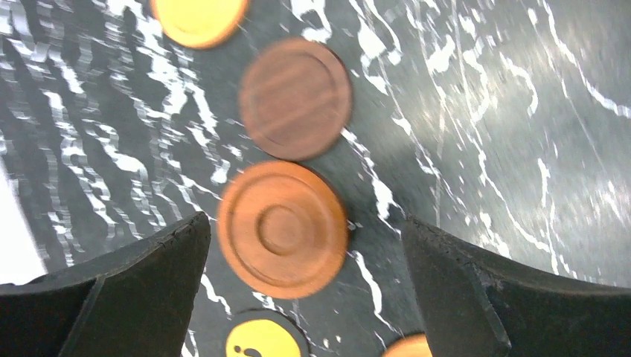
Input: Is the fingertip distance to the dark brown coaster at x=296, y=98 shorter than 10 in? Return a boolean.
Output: True
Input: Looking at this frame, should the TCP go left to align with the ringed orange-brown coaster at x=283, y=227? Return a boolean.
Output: True
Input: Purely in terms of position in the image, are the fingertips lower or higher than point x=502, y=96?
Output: Lower
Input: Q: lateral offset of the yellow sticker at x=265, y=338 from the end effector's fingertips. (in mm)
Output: Left: 36 mm
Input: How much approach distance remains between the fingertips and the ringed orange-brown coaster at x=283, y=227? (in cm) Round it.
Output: 5 cm
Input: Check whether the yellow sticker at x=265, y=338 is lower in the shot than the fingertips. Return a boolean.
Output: True
